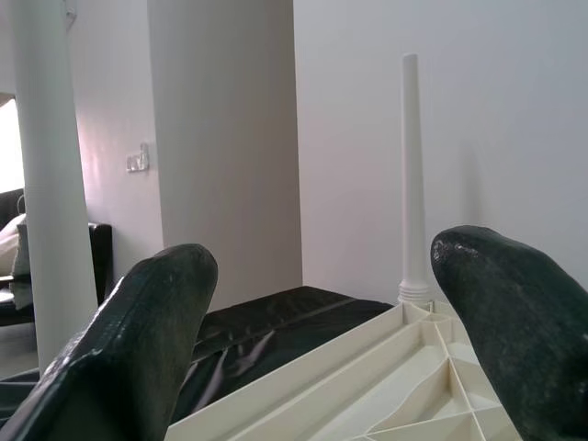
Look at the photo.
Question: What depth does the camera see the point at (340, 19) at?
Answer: 829 millimeters

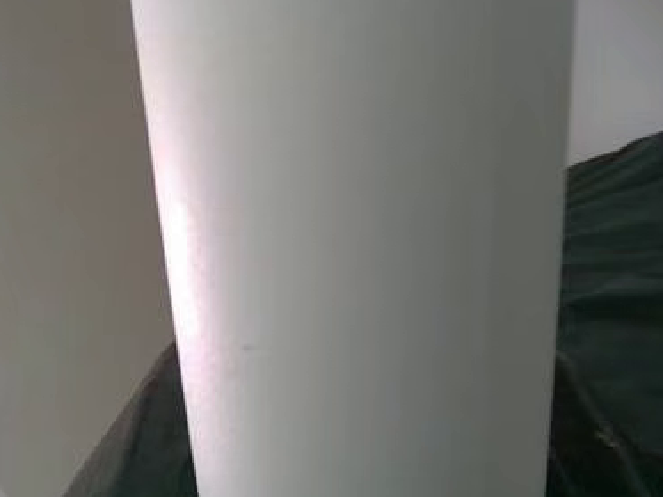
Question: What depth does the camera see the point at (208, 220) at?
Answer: 57 millimeters

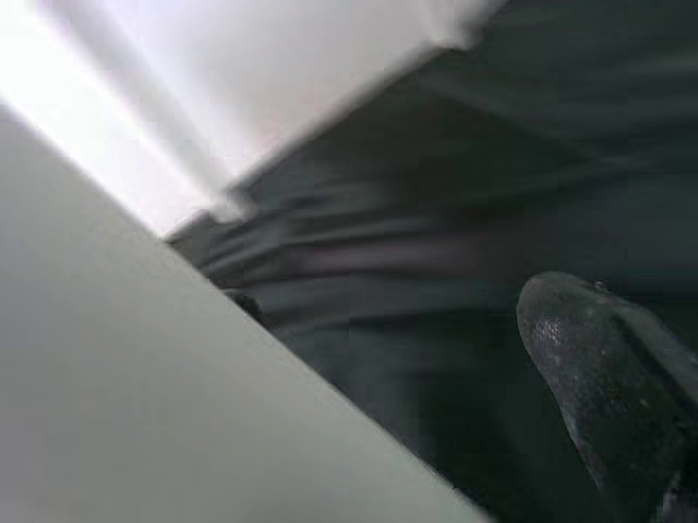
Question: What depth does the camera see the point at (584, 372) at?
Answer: 76 millimeters

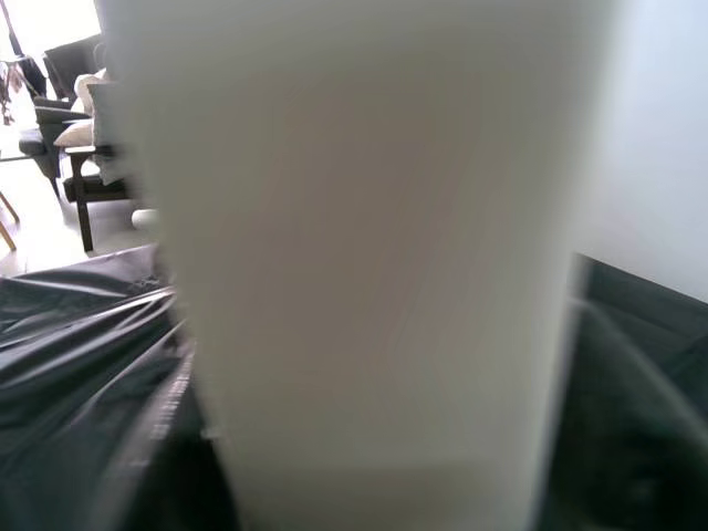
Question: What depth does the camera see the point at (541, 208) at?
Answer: 55 millimeters

